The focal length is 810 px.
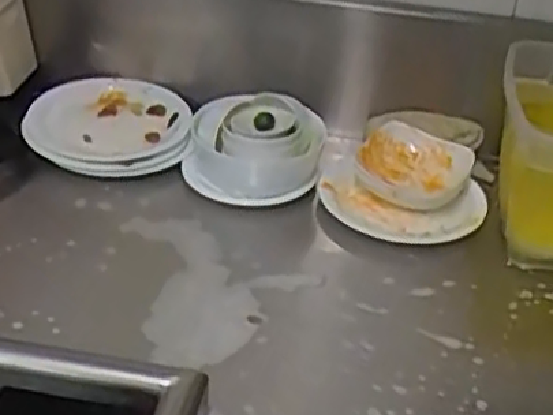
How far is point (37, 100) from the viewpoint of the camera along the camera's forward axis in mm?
1292

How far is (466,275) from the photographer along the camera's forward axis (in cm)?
102.3

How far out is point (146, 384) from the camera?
73.4 cm

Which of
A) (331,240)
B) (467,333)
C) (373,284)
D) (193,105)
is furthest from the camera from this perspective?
(193,105)

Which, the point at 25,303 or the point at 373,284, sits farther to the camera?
the point at 373,284

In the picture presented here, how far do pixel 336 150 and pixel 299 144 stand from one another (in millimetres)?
228

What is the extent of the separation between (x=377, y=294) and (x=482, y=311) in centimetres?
12.8

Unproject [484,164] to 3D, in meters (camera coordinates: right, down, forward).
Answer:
(0.340, -0.070, 1.313)

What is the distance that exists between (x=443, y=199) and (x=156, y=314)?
1.470ft

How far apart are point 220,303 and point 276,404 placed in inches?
6.80

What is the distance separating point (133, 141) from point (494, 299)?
1.954 ft

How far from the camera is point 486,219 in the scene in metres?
1.136

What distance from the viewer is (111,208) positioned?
112.9 cm

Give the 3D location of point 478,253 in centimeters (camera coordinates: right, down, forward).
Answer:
(26.9, 6.1, 106.9)

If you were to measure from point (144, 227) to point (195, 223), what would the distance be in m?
0.069

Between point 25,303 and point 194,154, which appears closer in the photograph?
point 25,303

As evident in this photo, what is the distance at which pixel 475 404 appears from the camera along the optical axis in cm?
81.7

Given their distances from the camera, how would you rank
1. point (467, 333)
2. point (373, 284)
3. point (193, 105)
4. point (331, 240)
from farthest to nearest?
point (193, 105), point (331, 240), point (373, 284), point (467, 333)

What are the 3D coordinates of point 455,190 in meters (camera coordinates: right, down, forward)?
(0.260, -0.025, 1.166)

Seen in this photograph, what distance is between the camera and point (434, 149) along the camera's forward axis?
1229 mm

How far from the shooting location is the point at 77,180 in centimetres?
116.0

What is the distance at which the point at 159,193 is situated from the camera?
116.0 centimetres
